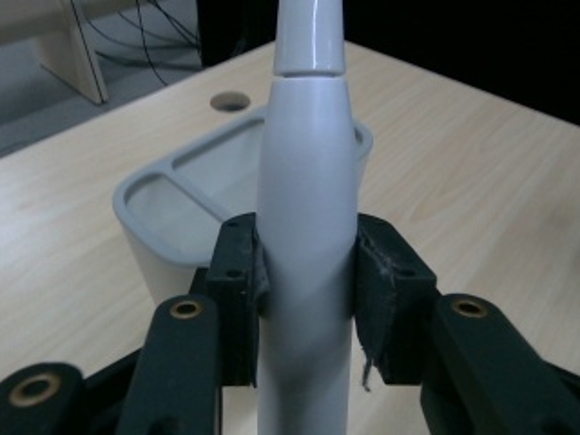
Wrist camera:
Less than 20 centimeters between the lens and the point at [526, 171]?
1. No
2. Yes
1.
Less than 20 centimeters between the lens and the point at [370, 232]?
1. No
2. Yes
2.
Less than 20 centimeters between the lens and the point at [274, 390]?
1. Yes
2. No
1.
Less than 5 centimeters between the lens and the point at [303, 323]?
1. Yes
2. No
2.
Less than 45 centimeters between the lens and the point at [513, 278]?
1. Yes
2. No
1.
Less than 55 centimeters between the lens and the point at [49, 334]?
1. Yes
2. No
1.
